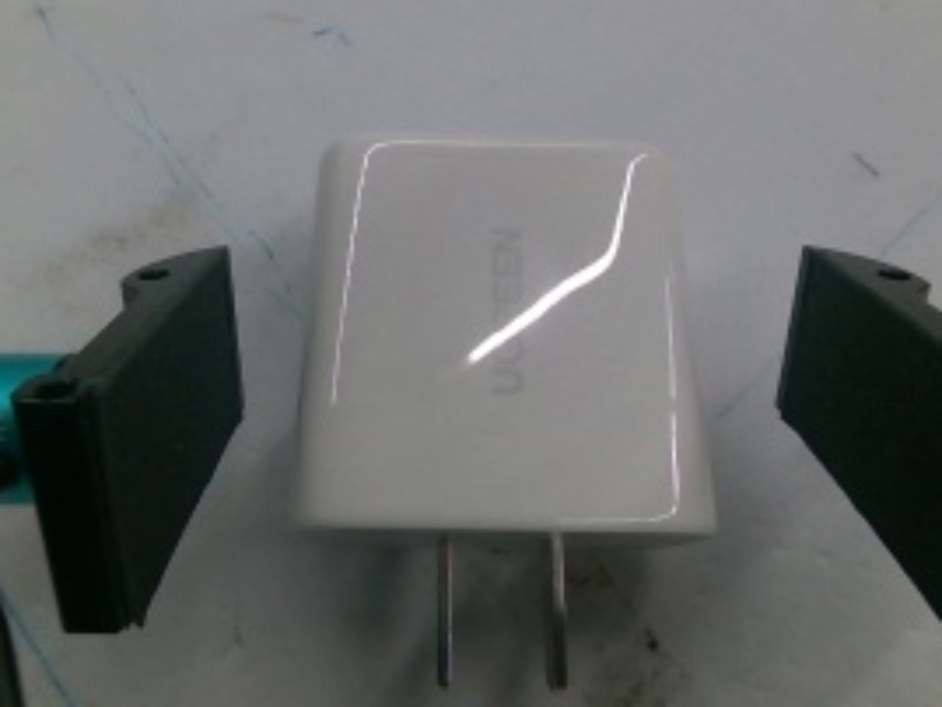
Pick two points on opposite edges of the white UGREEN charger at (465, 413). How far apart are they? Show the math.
Real span: about 4.6 cm
Endpoints: (302, 413), (698, 413)
Apparent span = 698 - 302 = 396 px
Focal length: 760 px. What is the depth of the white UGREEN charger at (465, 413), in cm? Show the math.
Distance = focal length * real span / apparent span = 760 * 4.6 / 396 = 8.8 cm
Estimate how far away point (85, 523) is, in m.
0.063
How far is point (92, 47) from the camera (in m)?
0.135
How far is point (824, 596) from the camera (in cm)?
10.3
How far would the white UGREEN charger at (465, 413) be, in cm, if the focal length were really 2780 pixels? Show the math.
Distance = focal length * real span / apparent span = 2780 * 4.6 / 396 = 32.3 cm
